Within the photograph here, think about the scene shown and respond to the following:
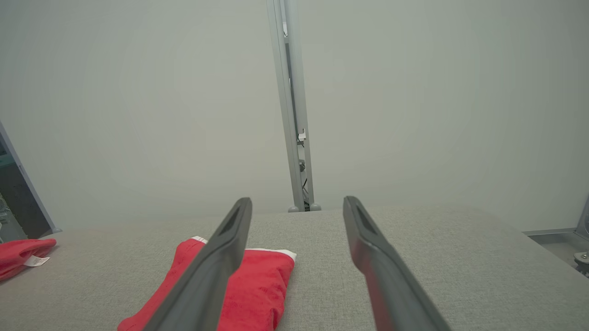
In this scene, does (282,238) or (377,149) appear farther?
(377,149)

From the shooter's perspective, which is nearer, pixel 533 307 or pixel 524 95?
pixel 533 307

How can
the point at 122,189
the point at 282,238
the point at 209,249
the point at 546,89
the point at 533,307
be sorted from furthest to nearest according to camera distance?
the point at 122,189, the point at 546,89, the point at 282,238, the point at 533,307, the point at 209,249

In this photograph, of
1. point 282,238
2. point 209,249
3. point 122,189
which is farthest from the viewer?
point 122,189

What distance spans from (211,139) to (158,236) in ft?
1.191

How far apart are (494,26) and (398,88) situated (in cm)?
26.8

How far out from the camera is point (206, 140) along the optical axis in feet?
2.351

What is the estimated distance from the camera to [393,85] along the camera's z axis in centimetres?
62.4

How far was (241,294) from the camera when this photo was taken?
223 millimetres

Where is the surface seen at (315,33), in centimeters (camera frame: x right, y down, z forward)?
(5.7, -40.2, 59.8)

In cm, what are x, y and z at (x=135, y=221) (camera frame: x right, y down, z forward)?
(-59.4, 13.9, 83.7)

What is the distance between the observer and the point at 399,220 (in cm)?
40.4

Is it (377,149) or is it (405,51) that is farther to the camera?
(377,149)

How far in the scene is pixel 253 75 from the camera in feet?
2.105

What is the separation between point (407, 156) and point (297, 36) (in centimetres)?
47.1

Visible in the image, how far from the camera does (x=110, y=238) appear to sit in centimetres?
46.4

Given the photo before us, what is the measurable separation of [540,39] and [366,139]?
501 mm

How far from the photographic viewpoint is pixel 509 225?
1.239 ft

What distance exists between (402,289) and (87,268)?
1.597 feet

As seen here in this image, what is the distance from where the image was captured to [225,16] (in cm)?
59.0

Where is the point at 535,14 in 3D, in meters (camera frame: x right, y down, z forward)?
(0.605, -0.428, 0.522)

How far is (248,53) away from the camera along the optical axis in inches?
24.45

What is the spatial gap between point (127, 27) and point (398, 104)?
0.787 meters
